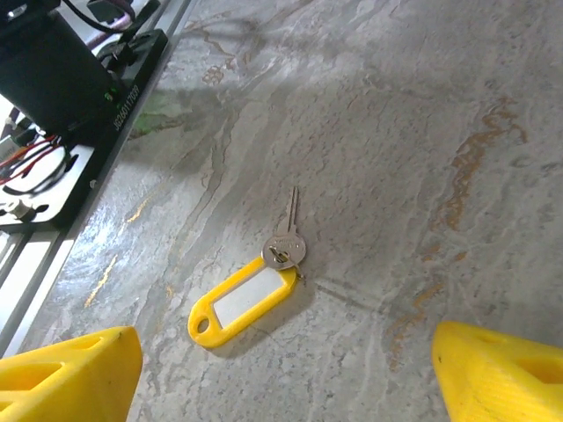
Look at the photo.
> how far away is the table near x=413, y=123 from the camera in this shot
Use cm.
15.9 cm from the camera.
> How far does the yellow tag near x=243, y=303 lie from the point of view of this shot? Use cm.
Maybe 13.3 cm.
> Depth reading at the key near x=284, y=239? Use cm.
14.2 cm from the camera.
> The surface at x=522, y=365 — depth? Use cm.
Depth: 7.1 cm.
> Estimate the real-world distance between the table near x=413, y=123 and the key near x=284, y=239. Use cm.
approx 8.1 cm
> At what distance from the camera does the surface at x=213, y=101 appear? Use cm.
Depth: 22.2 cm.
